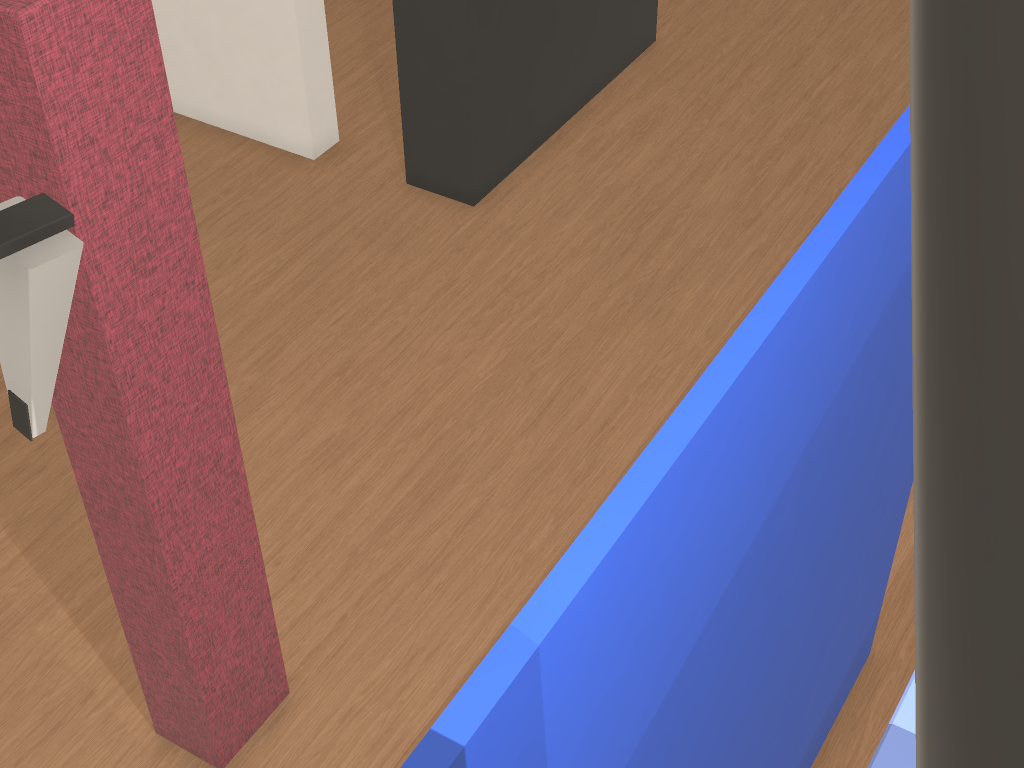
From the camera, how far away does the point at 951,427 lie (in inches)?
11.93

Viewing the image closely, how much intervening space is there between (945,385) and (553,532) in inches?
74.85

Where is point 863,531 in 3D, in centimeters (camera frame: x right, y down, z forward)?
(39.0, 16.4, 155.5)

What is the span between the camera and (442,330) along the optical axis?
8.400 feet

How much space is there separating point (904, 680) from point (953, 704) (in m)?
1.702

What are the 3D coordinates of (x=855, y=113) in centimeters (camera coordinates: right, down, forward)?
(76.1, -59.9, 310.5)

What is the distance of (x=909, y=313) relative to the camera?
4.384 feet

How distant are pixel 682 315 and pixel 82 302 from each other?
4.690 feet

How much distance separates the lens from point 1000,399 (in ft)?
0.932

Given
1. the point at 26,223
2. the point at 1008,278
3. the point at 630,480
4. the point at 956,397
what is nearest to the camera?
the point at 1008,278

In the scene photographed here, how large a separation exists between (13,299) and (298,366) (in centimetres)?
200.0

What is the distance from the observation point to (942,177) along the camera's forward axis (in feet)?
0.883

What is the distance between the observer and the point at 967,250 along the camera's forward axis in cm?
27.1

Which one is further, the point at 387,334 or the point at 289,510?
the point at 387,334

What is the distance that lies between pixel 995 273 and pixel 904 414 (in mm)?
1301

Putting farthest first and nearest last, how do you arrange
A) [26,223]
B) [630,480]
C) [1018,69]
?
[630,480] → [26,223] → [1018,69]

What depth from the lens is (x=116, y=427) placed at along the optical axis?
1465 millimetres

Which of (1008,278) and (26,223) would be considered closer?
(1008,278)

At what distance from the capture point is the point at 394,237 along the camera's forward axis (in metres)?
2.780

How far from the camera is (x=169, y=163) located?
1.365 meters

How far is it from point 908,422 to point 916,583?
125.0cm

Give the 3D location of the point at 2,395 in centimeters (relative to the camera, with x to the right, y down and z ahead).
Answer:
(-88.9, 2.0, 244.5)
